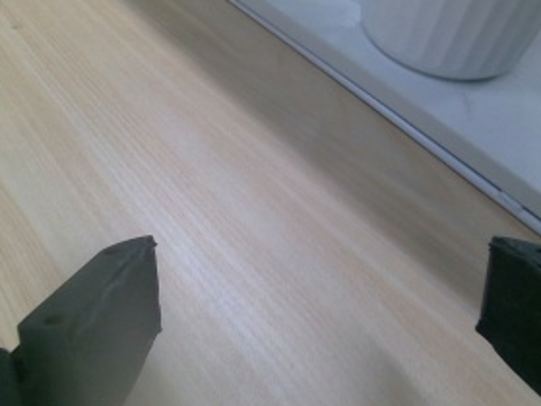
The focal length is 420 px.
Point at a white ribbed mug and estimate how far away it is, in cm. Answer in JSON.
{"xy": [462, 39], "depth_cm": 16.8}
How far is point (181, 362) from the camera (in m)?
0.121
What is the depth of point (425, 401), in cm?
12.2
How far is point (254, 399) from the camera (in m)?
0.117
